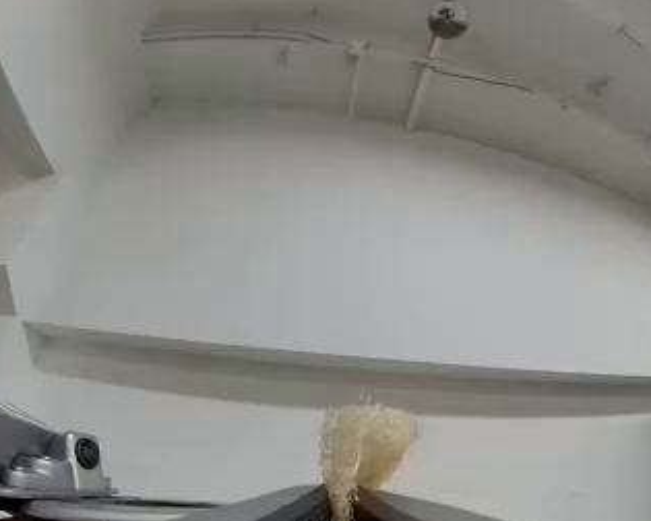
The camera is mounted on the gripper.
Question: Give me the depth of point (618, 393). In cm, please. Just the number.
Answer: 108.8

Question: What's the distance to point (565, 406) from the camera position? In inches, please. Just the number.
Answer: 40.9

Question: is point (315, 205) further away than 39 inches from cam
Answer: Yes

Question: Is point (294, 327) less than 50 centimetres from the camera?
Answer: No

